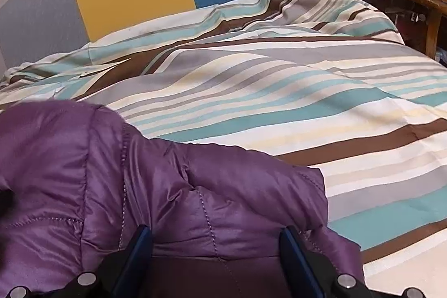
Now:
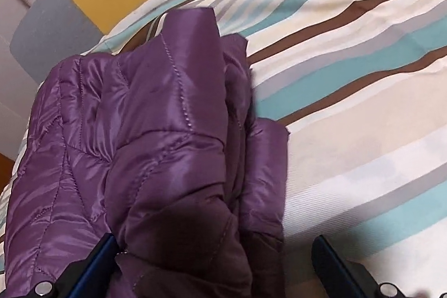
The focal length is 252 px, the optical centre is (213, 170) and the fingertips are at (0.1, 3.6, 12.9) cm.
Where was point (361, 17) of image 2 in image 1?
[411, 144]
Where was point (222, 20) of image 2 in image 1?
[252, 87]
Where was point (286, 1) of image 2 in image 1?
[335, 95]
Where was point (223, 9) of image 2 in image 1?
[256, 75]
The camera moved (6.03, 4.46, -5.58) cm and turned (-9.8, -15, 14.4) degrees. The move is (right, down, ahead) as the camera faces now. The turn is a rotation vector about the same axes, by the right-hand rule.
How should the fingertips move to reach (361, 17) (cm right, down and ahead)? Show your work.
Same point in image 1: (411, 144)
Lens distortion: too large to triangulate
Estimated depth ≈ 16.0 cm
Right of the camera ≈ 12.8 cm
Down from the camera ≈ -13.4 cm
Offset = (right, down, depth) - fingertips = (12.8, -13.4, 16.0) - (0.1, 3.6, 12.9) = (12.7, -17.0, 3.1) cm
If I closed now, would that point be between the fingertips? no
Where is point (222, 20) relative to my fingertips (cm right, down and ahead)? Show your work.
Same point in image 1: (252, 87)
Lens distortion: large, but it has little effect on this depth
With the camera's turn undone = (252, 87) rotated by (9.8, 15, -14.4) degrees = (298, 10)
Parallax in x = 298 - 222 = 76 px
Pixels from centre = 298 - 213 = 85 px
Depth = (focal length · move right - pixels from centre · move ahead) / parallax = (252 · 6.03 - 85 · (-5.58)) / 76 = (1519.56 - (-474.3)) / 76 = 1993.86 / 76 = 26.2 cm
Right of the camera ≈ 1.0 cm
Down from the camera ≈ -17.9 cm
Offset = (right, down, depth) - fingertips = (1.0, -17.9, 26.2) - (0.1, 3.6, 12.9) = (0.9, -21.5, 13.3) cm
If I closed now, would that point be between the fingertips? no
